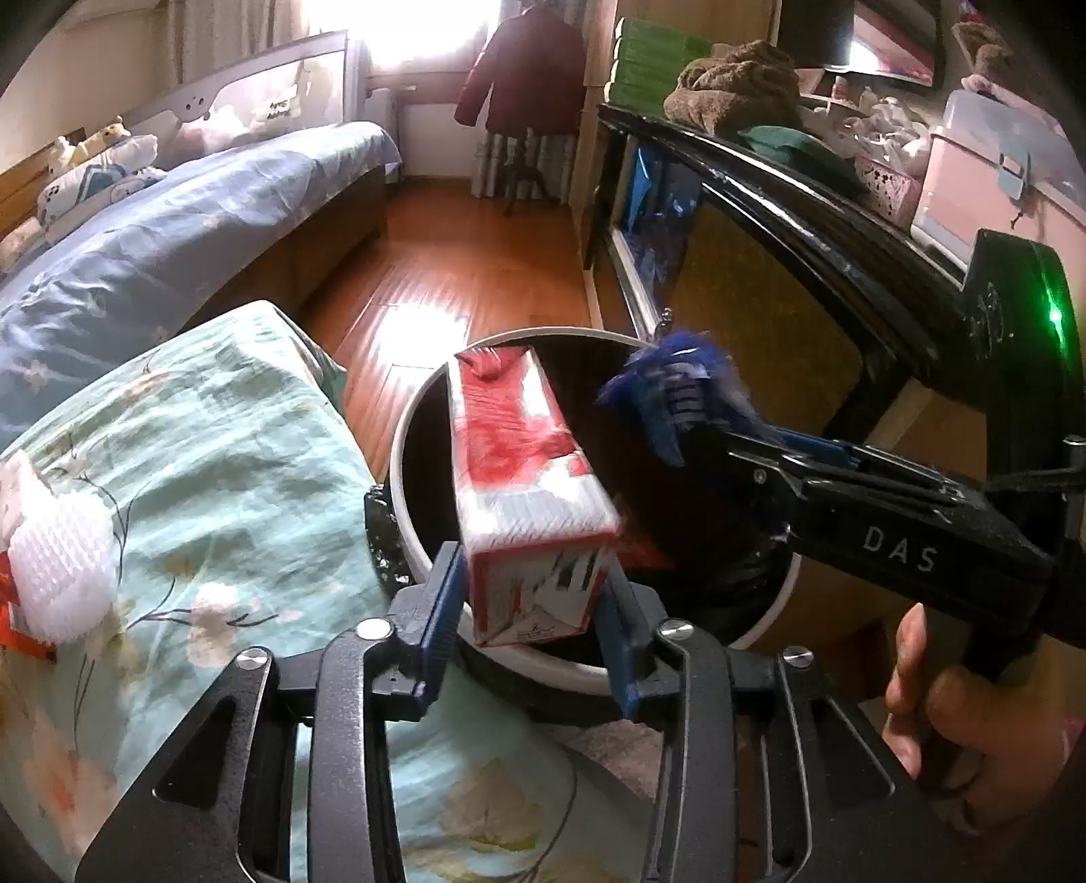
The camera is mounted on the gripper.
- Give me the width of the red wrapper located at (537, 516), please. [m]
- 0.032 m, roughly.
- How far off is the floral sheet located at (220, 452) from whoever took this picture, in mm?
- Approximately 198 mm.
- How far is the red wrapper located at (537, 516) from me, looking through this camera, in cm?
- Estimated at 8.5 cm.
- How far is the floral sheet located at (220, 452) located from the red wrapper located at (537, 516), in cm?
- roughly 21.1 cm
